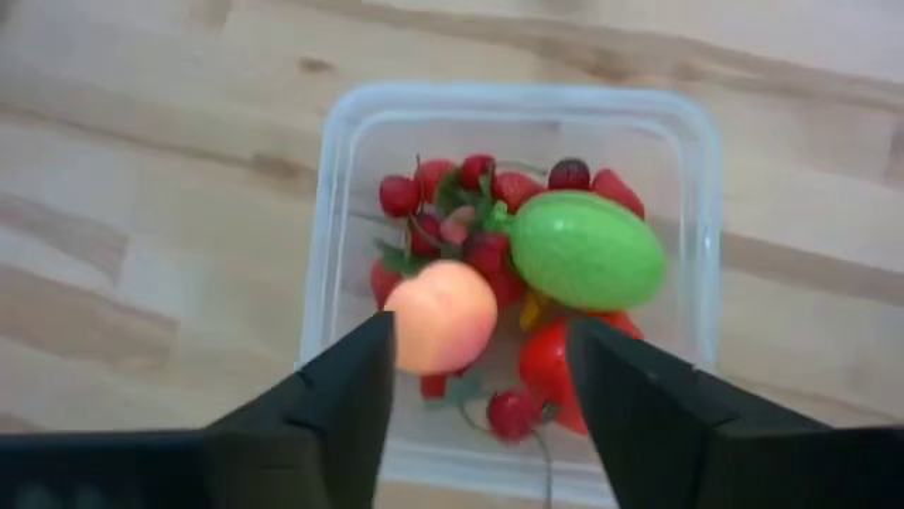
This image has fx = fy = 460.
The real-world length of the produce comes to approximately 7.3 centimeters.
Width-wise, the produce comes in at 5.1 centimeters.
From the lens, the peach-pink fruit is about 20.3 centimeters away.
